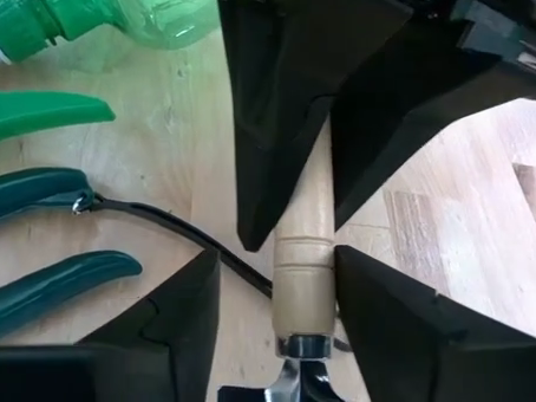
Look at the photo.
**Question:** Which vertical way does the arm shift, in its camera's picture, to aim straight at the green spray bottle near (34,30)? Answer in a sentence.
**Answer:** To be aimed dead at the green spray bottle near (34,30), I should move in my camera view up.

**Question:** How far must the arm move sideways so the gripper is aligned with the green spray bottle near (34,30), in inches? Answer in a sentence.
**Answer:** Seen from the wrist camera, the green spray bottle near (34,30) is offset from the fingertips by 3.5 inches left.

**Question:** How far forward until the jaws are level with the green spray bottle near (34,30), in inches? Answer in a sentence.
**Answer:** In the pointing direction, the distance still to close between the jaws and the green spray bottle near (34,30) is 2.6 inches.

